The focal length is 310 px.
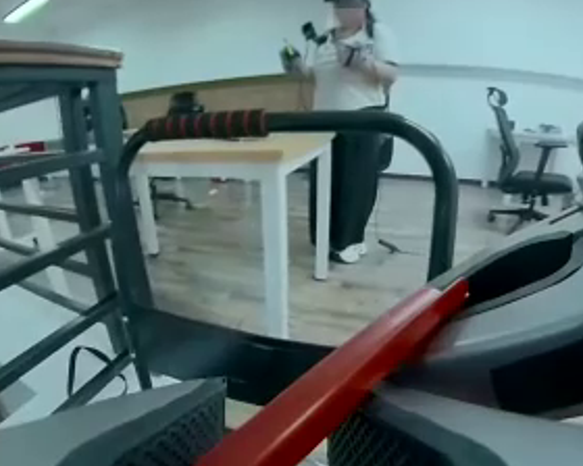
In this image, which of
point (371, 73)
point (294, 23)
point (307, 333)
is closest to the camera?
point (307, 333)

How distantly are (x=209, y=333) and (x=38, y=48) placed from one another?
1.970ft

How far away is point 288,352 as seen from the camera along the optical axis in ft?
1.413

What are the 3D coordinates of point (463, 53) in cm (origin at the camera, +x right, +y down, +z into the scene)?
(211.2, -215.6, 328.7)

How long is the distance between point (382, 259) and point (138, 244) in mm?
1490

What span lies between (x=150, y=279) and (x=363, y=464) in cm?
180.2

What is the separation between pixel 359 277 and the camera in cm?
169.6

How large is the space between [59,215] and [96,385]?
51.5 cm

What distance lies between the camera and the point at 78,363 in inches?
35.49

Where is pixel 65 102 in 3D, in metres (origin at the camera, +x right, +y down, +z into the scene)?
(-0.574, -0.334, 0.656)

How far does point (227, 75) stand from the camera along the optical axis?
432.3 centimetres

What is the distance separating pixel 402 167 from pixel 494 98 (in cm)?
179.2

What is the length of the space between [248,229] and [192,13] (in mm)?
3889

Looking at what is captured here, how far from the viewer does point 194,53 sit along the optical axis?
4297 mm

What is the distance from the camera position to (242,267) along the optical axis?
5.989 feet

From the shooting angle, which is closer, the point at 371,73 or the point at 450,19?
the point at 371,73

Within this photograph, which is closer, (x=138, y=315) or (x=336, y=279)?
(x=138, y=315)

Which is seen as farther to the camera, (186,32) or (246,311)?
(186,32)

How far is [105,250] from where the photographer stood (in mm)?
810

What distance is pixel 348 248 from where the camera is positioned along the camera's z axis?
1.921m

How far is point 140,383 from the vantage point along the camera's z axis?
0.568 metres

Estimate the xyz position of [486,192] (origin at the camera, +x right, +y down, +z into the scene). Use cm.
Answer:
(237.0, -47.9, 353.8)

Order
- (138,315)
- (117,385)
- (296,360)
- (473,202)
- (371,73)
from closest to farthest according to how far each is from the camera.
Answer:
(296,360) < (138,315) < (117,385) < (371,73) < (473,202)
